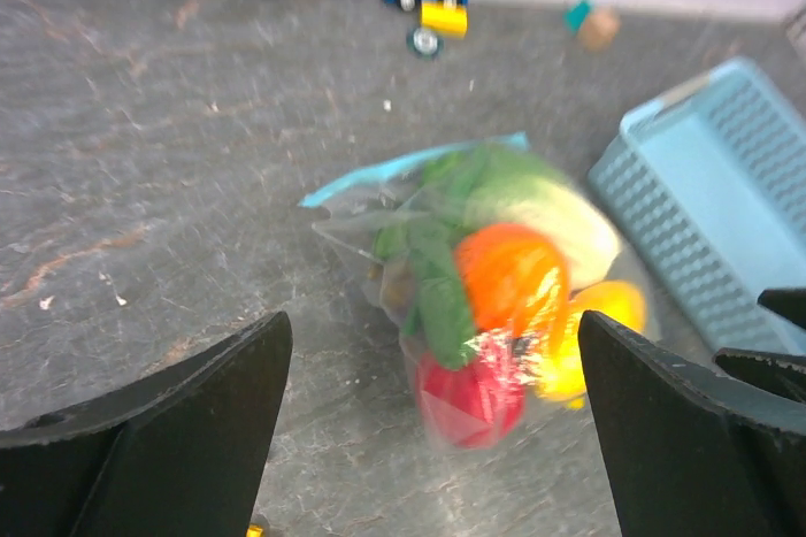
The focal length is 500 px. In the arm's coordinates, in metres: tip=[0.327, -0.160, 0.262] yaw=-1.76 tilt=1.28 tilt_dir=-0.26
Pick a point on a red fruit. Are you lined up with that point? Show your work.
Red fruit: at (468, 398)
Where the gripper would land if lowered straight down: (358, 411)
Error right in the image ≈ 0.054 m
Error up in the image ≈ -0.003 m
Image right, in the arm's axes = (cos(yaw), sin(yaw)) = (cos(-1.76), sin(-1.76)) = (-0.188, -0.982)
Image up, in the arm's axes = (-sin(yaw), cos(yaw)) = (0.982, -0.188)
Move = error right · image right + error up · image up = 0.054 · (-0.188, -0.982) + (-0.003) · (0.982, -0.188) = (-0.013, -0.052) m
New position = tip + move = (0.327, -0.160) + (-0.013, -0.052) = (0.314, -0.212) m
Length of the move = √((-0.013)² + (-0.052)²) = 0.054 m
Lined up (within 0.02 m)? 0.054 ≥ 0.02, so no
